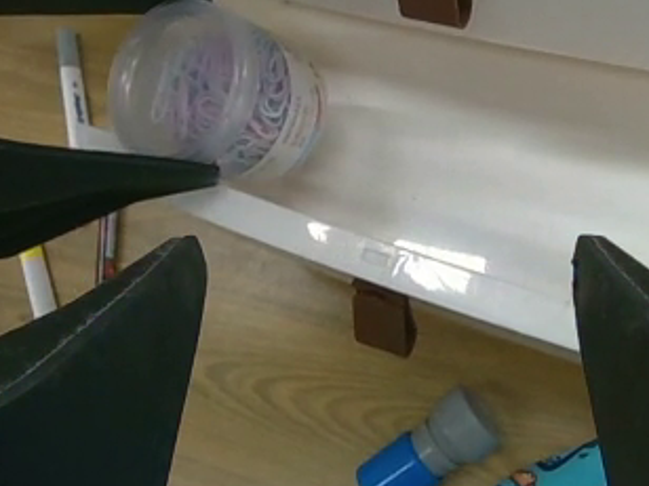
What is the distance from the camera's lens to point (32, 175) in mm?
237

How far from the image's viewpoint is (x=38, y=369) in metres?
0.093

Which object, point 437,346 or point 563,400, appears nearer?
point 563,400

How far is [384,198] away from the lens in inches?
13.56

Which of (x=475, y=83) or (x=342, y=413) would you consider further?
(x=342, y=413)

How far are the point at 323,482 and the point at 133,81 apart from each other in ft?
0.733

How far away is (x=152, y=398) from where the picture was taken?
0.413 ft

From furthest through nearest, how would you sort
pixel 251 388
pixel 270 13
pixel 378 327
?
1. pixel 251 388
2. pixel 270 13
3. pixel 378 327

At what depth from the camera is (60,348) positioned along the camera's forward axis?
9.9cm

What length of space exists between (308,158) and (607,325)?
0.821 ft

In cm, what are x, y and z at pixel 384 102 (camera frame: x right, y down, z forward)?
(2.6, -6.1, 35.4)

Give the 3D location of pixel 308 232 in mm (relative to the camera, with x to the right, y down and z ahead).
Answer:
(-5, -4, 282)

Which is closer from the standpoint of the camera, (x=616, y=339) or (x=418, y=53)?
(x=616, y=339)

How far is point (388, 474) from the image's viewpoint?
14.91 inches

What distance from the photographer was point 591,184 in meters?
0.314

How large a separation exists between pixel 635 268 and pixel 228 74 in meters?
0.190

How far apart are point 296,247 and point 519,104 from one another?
11.7 centimetres

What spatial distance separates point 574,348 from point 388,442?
0.182 m

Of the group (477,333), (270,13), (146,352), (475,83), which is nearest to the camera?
(146,352)

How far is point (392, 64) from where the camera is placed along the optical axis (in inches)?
14.03

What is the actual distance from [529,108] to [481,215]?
0.160 ft

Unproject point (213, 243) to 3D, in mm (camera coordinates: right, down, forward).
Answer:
(-60, -1, 469)

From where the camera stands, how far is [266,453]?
1.411ft
